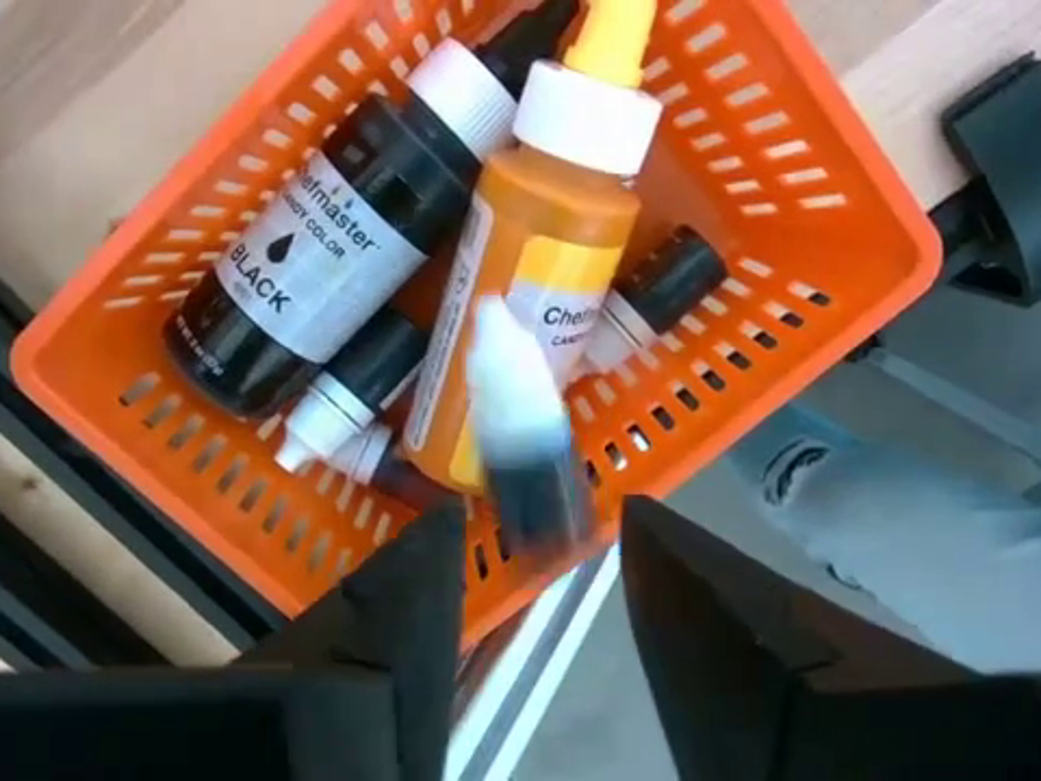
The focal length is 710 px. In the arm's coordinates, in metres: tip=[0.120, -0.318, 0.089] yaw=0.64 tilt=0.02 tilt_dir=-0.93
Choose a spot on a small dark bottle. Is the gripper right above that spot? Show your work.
Small dark bottle: pixel (367, 213)
Spot straight below the gripper: (517, 392)
Error right in the image ~ -0.034 m
Error up in the image ~ 0.039 m
Image right, in the arm's axes = (cos(yaw), sin(yaw)) = (cos(0.64), sin(0.64)) = (0.802, 0.597)
Image up, in the arm's axes = (-sin(yaw), cos(yaw)) = (-0.597, 0.802)
Move = error right * image right + error up * image up = -0.034 * (0.802, 0.597) + 0.039 * (-0.597, 0.802) = (-0.051, 0.011) m
Target = tip + move = (0.120, -0.318) + (-0.051, 0.011) = (0.069, -0.307) m
Distance to move = sqrt((-0.051)**2 + 0.011**2) = 0.052 m
Lined up (within 0.02 m)? 0.052 >= 0.02, so no
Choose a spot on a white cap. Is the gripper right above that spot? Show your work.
White cap: pixel (588, 120)
Spot straight below the gripper: (517, 392)
Error right in the image ~ 0.012 m
Error up in the image ~ 0.058 m
Image right, in the arm's axes = (cos(yaw), sin(yaw)) = (cos(0.64), sin(0.64)) = (0.802, 0.597)
Image up, in the arm's axes = (-sin(yaw), cos(yaw)) = (-0.597, 0.802)
Move = error right * image right + error up * image up = 0.012 * (0.802, 0.597) + 0.058 * (-0.597, 0.802) = (-0.025, 0.054) m
Target = tip + move = (0.120, -0.318) + (-0.025, 0.054) = (0.095, -0.264) m
Distance to move = sqrt((-0.025)**2 + 0.054**2) = 0.060 m
Lined up (within 0.02 m)? 0.060 >= 0.02, so no
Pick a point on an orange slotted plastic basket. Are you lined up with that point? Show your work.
Orange slotted plastic basket: pixel (766, 172)
Spot straight below the gripper: (517, 392)
Error right in the image ~ 0.060 m
Error up in the image ~ 0.047 m
Image right, in the arm's axes = (cos(yaw), sin(yaw)) = (cos(0.64), sin(0.64)) = (0.802, 0.597)
Image up, in the arm's axes = (-sin(yaw), cos(yaw)) = (-0.597, 0.802)
Move = error right * image right + error up * image up = 0.060 * (0.802, 0.597) + 0.047 * (-0.597, 0.802) = (0.020, 0.074) m
Target = tip + move = (0.120, -0.318) + (0.020, 0.074) = (0.140, -0.244) m
Distance to move = sqrt(0.020**2 + 0.074**2) = 0.077 m
Lined up (within 0.02 m)? 0.077 >= 0.02, so no
